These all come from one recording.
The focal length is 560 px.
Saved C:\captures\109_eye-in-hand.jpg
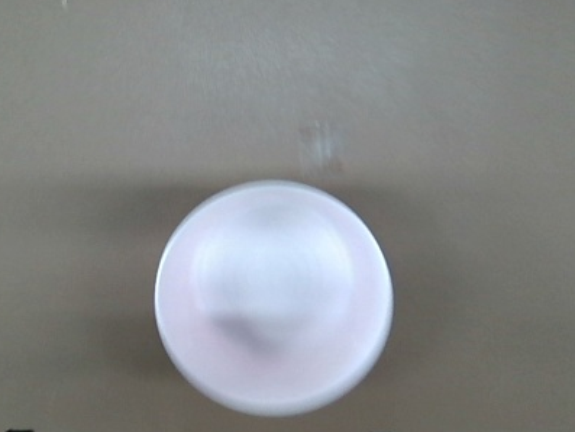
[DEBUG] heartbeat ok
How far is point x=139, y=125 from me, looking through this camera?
It's about 0.309 m away.
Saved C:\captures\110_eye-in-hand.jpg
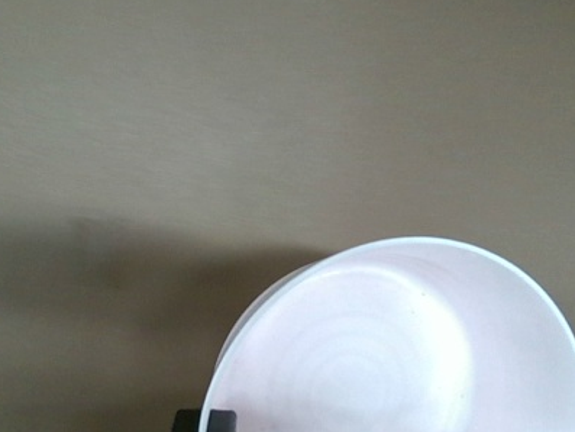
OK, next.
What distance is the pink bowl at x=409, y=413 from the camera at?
Approximately 0.200 m.
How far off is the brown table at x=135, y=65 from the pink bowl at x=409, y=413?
About 0.165 m.
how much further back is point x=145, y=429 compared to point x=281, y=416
I'd say 0.036 m.
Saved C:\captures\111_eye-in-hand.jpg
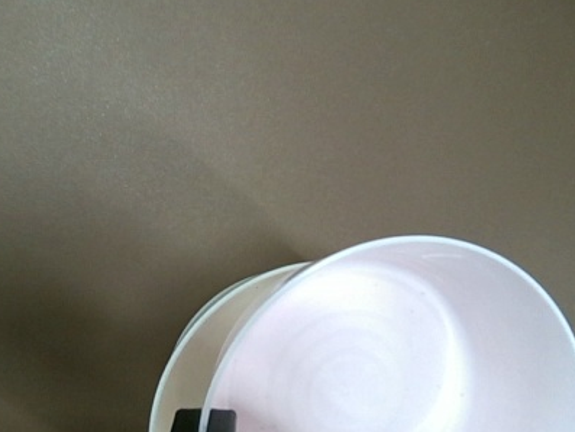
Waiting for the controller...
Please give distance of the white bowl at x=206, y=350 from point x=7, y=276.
~0.080 m
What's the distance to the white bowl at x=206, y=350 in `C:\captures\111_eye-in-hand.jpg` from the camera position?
Approximately 0.207 m.
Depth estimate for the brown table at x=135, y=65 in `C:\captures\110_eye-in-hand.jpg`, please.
The brown table at x=135, y=65 in `C:\captures\110_eye-in-hand.jpg` sits about 0.216 m away.
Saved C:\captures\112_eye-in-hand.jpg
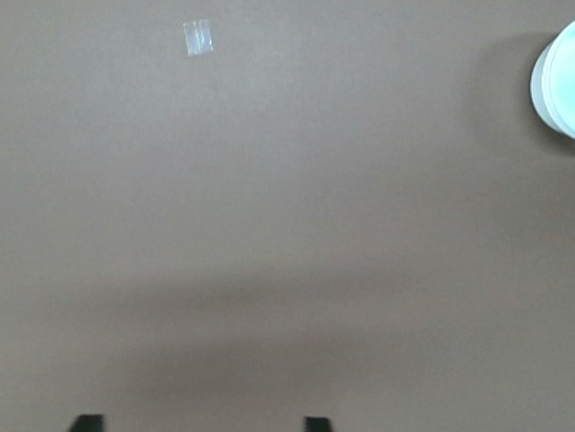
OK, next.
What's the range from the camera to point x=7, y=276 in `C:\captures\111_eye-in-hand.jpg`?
Around 0.202 m.
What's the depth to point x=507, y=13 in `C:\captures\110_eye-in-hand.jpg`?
Maybe 0.250 m.
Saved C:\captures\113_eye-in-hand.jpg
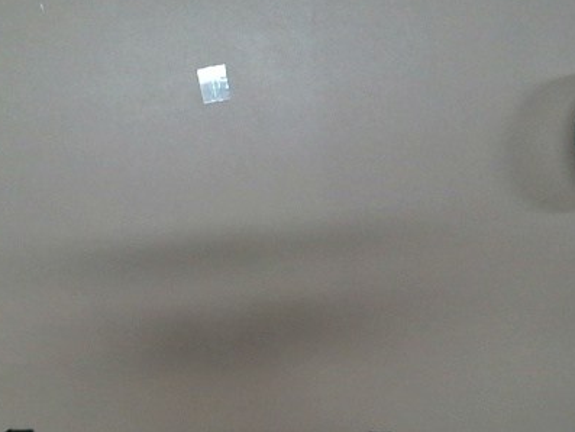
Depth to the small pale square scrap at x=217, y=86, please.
Close to 0.483 m.
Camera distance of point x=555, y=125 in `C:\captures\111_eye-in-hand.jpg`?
Close to 0.274 m.
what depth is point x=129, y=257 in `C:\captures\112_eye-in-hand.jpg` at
It's 0.552 m away.
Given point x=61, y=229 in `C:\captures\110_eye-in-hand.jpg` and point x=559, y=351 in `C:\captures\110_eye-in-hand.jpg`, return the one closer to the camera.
Closer: point x=559, y=351 in `C:\captures\110_eye-in-hand.jpg`
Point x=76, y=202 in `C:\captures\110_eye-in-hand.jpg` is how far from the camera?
I'd estimate 0.215 m.
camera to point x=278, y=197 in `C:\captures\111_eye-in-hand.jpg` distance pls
Roughly 0.234 m from the viewpoint.
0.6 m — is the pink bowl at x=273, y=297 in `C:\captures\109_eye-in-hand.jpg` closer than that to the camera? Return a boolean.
true
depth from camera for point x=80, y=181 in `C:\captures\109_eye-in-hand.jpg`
I'd say 0.314 m.
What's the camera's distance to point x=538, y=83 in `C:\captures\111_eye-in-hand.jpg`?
0.268 m from the camera.
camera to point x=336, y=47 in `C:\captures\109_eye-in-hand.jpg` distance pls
That's 0.307 m.
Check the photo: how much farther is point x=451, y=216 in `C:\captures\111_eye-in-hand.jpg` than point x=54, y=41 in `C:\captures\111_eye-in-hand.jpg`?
I'd say 0.063 m.
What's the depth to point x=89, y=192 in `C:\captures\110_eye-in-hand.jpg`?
Approximately 0.215 m.
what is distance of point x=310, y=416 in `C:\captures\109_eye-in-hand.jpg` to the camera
Roughly 0.348 m.
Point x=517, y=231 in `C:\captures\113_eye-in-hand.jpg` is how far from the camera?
About 0.530 m.
